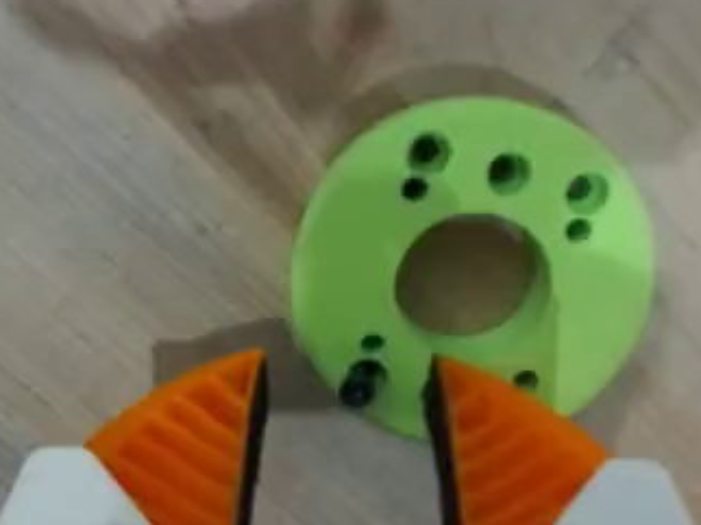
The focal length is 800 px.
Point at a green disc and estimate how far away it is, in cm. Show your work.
Location: (469, 155)
Edge pixels: (292, 288), (649, 235)
Size in pixels = √((649 − 292)² + (288 − 235)²) = 361 px
True size ≈ 8.9 cm
Distance from the camera = focal length × true size ÷ size in pixels = 800 × 8.9 ÷ 361 = 19.7 cm
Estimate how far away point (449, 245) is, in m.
0.214
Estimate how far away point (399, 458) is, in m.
0.236
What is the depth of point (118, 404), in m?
0.227
